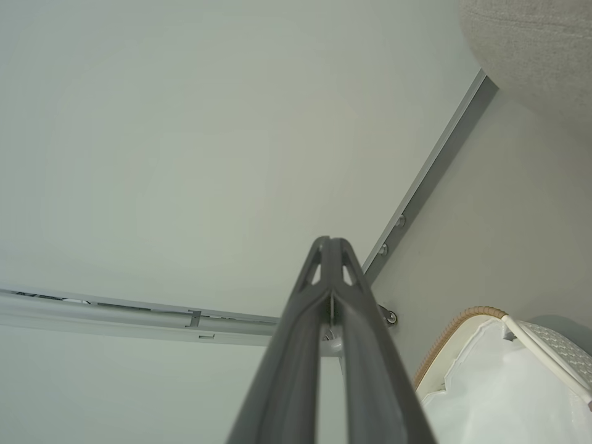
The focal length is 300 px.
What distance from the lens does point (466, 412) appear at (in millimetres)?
432

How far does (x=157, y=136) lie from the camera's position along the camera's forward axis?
1.832 feet

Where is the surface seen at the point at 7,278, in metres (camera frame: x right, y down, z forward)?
(-0.636, 0.125, 0.693)

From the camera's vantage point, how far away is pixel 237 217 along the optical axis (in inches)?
27.32

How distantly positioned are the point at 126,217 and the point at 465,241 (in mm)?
700

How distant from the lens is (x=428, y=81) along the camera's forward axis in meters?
0.550

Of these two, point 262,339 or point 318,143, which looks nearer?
point 318,143

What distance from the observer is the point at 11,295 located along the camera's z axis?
679 mm

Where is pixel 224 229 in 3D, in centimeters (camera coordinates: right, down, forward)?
(-16.1, 1.7, 70.9)

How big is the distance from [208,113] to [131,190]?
219 millimetres

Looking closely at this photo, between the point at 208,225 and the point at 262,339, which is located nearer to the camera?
the point at 208,225

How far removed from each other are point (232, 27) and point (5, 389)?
2.425 feet

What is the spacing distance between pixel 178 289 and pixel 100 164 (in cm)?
36.0

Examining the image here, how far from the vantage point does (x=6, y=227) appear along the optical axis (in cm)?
61.8

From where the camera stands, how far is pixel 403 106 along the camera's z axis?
577mm

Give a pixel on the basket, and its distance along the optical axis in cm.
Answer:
(580, 375), 25.9 cm

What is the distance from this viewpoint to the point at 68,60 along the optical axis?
470mm

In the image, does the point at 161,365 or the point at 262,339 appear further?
the point at 262,339
